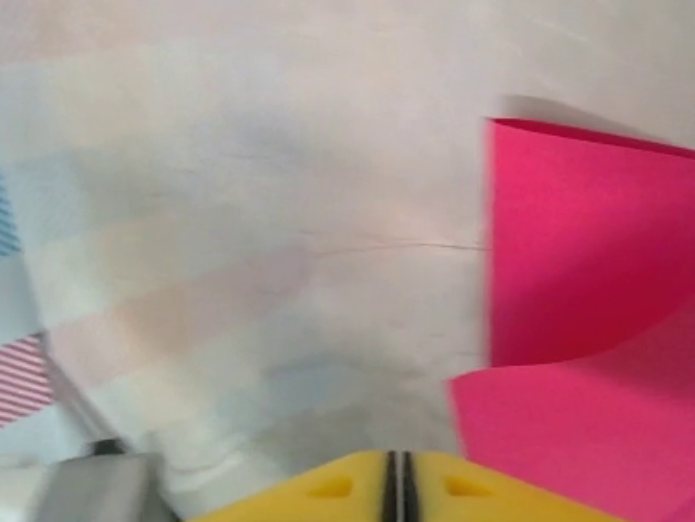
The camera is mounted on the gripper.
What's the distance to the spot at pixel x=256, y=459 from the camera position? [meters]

0.312

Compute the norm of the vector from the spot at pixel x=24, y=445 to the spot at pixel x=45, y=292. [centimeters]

22.4

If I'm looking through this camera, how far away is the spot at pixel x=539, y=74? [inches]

4.9

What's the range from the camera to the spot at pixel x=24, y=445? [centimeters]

71.5

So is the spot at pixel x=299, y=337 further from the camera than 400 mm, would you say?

No.

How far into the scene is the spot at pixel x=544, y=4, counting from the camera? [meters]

0.119

